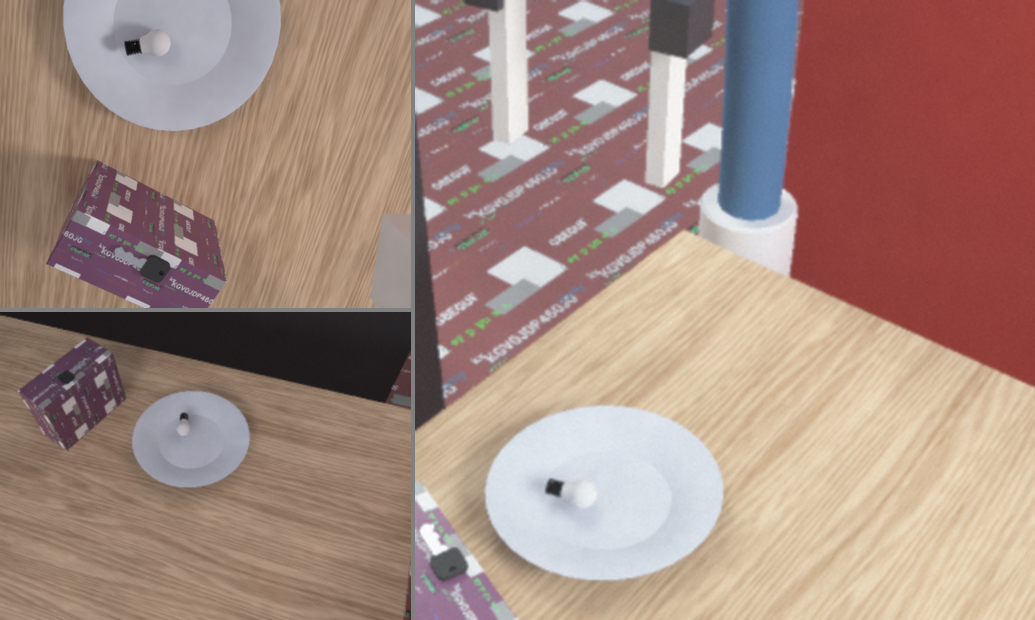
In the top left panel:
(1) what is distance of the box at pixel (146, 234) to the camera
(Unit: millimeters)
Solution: It's 326 mm away.
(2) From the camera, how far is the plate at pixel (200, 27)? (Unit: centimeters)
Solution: Approximately 35.7 cm.
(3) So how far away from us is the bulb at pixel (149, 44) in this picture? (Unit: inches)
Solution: Maybe 13.4 in.
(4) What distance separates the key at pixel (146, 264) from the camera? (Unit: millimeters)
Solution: 317 mm from the camera.
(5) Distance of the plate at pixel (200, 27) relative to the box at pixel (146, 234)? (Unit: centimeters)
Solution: It comes to 16.5 cm.
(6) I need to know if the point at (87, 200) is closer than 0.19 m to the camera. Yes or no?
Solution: No.
